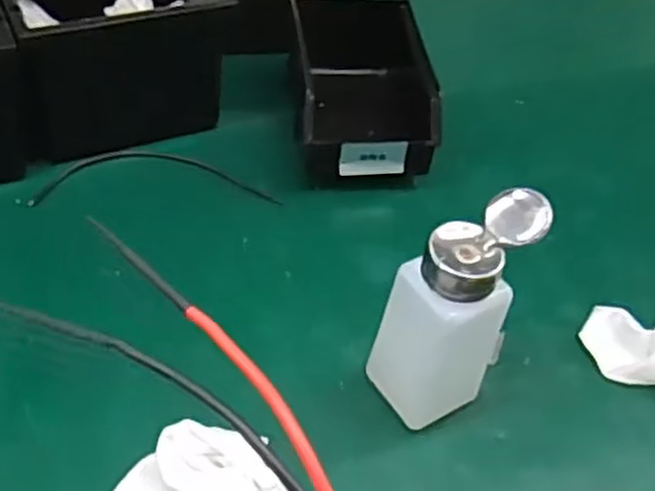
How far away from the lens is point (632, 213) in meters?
0.593

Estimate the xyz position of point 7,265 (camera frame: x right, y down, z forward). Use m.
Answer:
(-0.215, 0.014, 0.509)

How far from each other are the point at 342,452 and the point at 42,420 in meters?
0.174

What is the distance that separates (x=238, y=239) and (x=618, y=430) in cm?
28.0

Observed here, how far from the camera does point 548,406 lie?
1.576 feet

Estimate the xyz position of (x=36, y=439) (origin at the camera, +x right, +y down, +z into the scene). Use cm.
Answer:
(-16.3, 10.9, 42.6)

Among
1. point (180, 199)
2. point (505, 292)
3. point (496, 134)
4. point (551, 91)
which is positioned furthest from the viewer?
point (551, 91)

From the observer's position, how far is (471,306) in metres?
0.396

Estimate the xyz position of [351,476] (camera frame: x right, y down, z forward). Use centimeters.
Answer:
(1.4, 13.3, 44.1)

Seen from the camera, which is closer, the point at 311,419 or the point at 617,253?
the point at 311,419

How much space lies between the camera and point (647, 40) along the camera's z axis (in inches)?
32.03

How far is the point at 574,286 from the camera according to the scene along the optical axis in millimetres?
546

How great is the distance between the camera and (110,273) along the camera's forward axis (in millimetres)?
518

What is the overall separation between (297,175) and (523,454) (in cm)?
26.8

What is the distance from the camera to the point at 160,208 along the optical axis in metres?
0.557

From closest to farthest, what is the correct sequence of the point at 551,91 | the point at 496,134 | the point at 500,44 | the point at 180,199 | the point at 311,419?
the point at 311,419 → the point at 180,199 → the point at 496,134 → the point at 551,91 → the point at 500,44

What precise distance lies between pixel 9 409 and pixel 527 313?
1.098ft

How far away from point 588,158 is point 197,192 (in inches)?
12.41

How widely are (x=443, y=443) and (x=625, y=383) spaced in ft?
0.433

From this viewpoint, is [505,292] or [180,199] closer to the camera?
[505,292]

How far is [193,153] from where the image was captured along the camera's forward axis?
0.600m

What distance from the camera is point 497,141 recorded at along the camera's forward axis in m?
0.629

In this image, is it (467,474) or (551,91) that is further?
(551,91)
